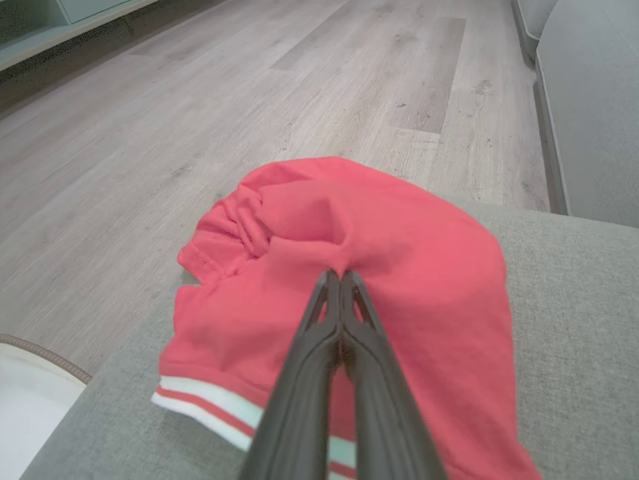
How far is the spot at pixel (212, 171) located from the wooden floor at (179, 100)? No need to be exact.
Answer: 48 centimeters
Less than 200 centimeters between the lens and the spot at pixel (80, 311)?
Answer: yes
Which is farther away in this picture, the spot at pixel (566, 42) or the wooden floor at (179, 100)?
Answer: the wooden floor at (179, 100)
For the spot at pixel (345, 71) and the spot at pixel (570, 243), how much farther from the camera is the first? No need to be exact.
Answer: 109 centimeters
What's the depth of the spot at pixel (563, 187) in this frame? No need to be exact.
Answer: 64 centimeters
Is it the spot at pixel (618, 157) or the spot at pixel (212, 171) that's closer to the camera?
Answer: the spot at pixel (618, 157)
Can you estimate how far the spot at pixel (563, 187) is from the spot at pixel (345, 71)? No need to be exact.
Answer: 96 centimeters
